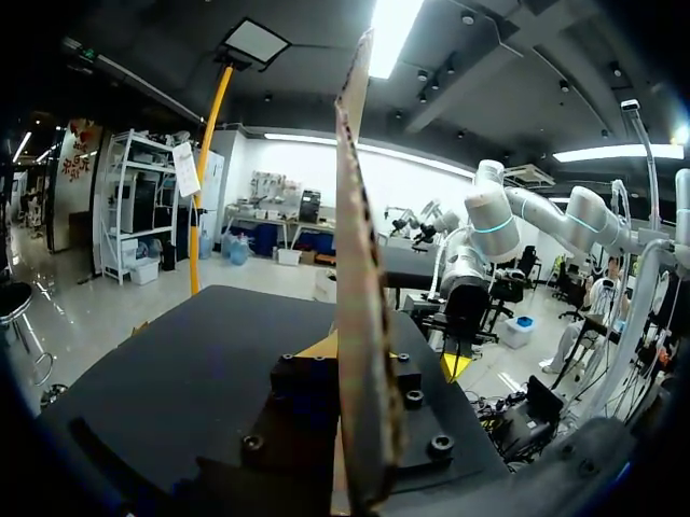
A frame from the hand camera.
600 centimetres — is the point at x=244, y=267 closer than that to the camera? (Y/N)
Y
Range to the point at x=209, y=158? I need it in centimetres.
335.2 centimetres
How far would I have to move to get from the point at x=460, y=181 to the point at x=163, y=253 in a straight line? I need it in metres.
6.209 metres
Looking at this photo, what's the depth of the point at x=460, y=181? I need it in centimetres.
493.2 centimetres
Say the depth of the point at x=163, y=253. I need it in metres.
2.465 metres
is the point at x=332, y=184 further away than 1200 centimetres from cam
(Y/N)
N
